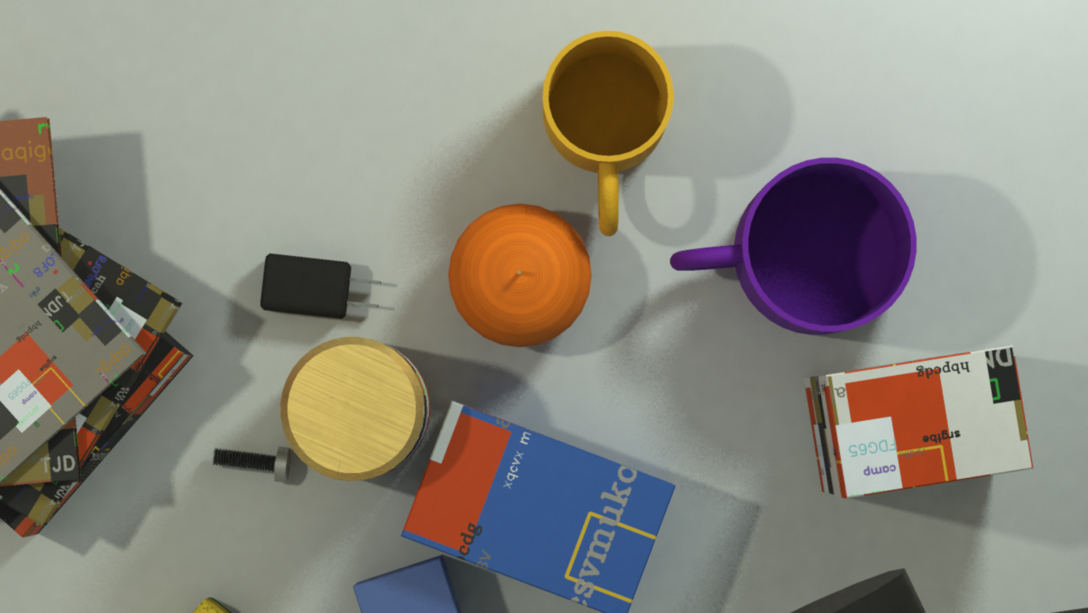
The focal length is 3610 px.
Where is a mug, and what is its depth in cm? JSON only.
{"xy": [607, 109], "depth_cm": 195.9}
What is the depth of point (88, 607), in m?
1.96
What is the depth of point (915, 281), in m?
1.96
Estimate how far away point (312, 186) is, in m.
1.96
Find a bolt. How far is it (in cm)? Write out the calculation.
Position in the image: (256, 461)
Edge pixels: (213, 454), (289, 465)
Apparent span = √((289 − 213)² + (465 − 454)²) = 77 px
Real span ≈ 4.2 cm
Depth = focal length × real span / apparent span = 3610 × 4.2 / 77 = 196.9 cm
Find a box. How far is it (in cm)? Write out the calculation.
Position in the image: (918, 422)
Edge pixels: (908, 361), (928, 484)
Apparent span = √((928 − 908)² + (484 − 361)²) = 125 px
Real span ≈ 6.3 cm
Depth = focal length × real span / apparent span = 3610 × 6.3 / 125 = 181.9 cm
